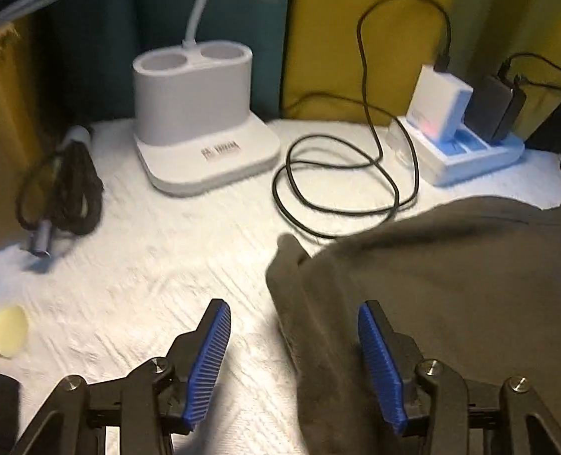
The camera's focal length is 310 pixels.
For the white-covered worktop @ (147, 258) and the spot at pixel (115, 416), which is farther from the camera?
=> white-covered worktop @ (147, 258)
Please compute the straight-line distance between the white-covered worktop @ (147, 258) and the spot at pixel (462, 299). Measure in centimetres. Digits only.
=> 18.1
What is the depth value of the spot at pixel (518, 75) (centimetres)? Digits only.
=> 20.9
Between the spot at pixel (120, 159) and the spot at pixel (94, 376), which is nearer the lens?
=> spot at pixel (94, 376)
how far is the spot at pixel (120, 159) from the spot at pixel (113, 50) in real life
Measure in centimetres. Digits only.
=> 9.0
